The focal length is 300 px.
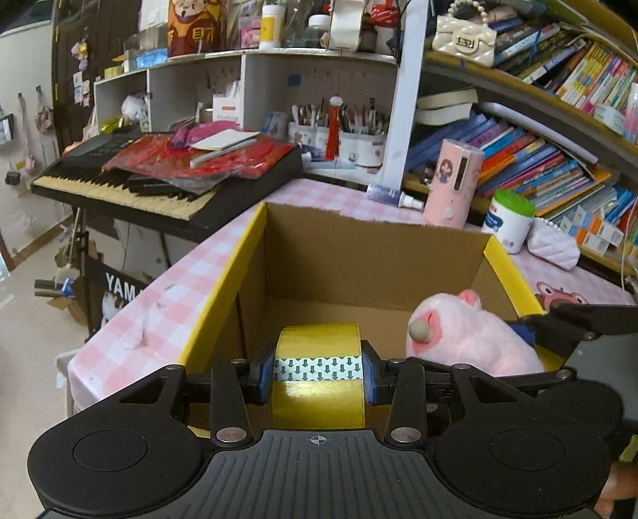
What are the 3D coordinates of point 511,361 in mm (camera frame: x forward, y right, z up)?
(136, 106, -47)

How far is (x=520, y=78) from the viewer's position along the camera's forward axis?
0.423m

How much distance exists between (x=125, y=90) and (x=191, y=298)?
1189 mm

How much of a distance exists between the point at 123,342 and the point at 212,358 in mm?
178

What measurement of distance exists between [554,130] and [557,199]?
0.169 meters

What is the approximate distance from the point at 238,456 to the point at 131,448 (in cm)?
2.5

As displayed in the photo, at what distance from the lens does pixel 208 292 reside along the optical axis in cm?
33.8

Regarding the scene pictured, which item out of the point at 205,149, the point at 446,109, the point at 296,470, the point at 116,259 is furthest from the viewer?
the point at 116,259

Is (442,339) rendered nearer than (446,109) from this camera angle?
Yes

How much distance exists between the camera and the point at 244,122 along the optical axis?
0.701 m

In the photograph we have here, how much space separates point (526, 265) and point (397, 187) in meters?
0.312

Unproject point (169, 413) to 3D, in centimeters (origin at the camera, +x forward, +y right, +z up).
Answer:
(6.4, -3.9, -3.6)

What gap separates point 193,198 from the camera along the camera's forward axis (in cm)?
49.8

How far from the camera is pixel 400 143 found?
0.544 meters

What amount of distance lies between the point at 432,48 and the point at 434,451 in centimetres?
64.5

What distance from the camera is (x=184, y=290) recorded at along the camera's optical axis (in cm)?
33.7

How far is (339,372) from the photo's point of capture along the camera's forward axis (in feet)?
0.384

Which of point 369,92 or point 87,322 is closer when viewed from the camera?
point 369,92

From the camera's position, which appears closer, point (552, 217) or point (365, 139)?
point (552, 217)

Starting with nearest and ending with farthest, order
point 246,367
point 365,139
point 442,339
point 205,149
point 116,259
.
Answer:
point 246,367 → point 442,339 → point 205,149 → point 365,139 → point 116,259

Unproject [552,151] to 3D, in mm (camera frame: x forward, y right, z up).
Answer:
(481, 529, 283)

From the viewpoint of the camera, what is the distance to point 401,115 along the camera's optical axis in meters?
0.510

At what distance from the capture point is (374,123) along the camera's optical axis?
726 mm
